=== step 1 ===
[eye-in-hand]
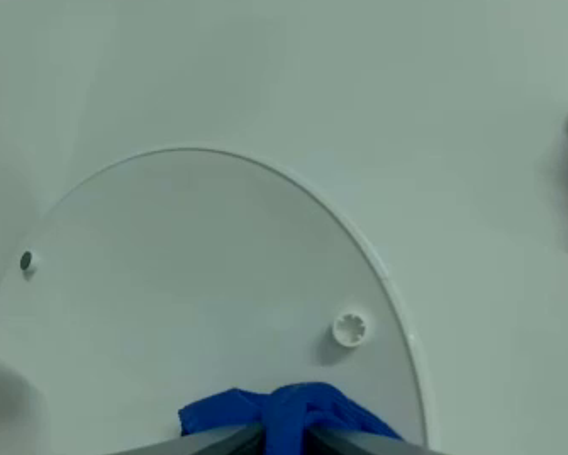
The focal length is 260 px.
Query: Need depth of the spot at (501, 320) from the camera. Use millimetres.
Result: about 292 millimeters
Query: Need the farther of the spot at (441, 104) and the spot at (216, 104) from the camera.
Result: the spot at (216, 104)
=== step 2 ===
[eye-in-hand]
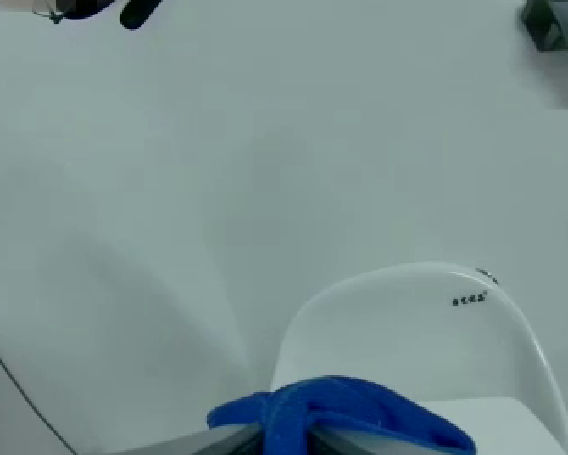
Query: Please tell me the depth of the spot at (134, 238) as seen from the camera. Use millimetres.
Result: about 633 millimeters
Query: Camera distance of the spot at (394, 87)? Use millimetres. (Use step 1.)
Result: about 386 millimeters
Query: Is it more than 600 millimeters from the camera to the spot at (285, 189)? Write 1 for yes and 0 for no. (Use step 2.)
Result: 1
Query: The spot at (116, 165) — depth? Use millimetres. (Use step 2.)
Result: about 649 millimeters
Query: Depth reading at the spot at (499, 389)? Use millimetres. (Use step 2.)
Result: about 232 millimeters
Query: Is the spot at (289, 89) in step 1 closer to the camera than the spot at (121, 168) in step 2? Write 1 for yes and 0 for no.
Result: 1
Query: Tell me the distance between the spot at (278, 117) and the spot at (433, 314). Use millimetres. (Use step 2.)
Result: about 626 millimeters
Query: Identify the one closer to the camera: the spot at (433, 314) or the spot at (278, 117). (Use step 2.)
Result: the spot at (433, 314)
